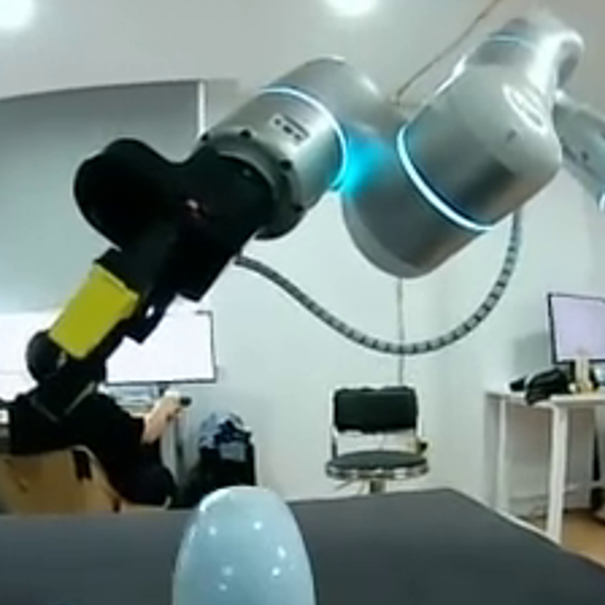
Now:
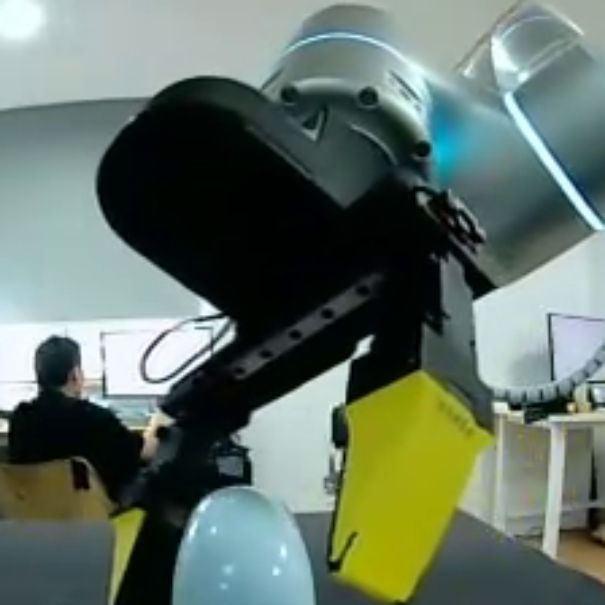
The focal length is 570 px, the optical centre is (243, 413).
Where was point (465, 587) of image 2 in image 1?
[467, 577]
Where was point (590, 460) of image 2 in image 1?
[592, 440]
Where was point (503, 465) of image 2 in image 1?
[505, 446]
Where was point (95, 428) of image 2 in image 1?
[96, 416]
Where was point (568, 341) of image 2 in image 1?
[569, 321]
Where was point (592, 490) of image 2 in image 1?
[595, 469]
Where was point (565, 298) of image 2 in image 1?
[566, 276]
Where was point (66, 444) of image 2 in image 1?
[66, 434]
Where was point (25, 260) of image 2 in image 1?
[23, 250]
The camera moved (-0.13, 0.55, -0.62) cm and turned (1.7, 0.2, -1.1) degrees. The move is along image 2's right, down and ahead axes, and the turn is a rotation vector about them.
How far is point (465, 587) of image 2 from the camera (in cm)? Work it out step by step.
Same point in image 1: (467, 577)
Lens distortion: too large to triangulate
Estimated depth ~ 42.1 cm
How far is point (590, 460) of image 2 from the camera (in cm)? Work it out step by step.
Same point in image 1: (592, 440)
Lens distortion: too large to triangulate
Estimated depth ~ 280.6 cm
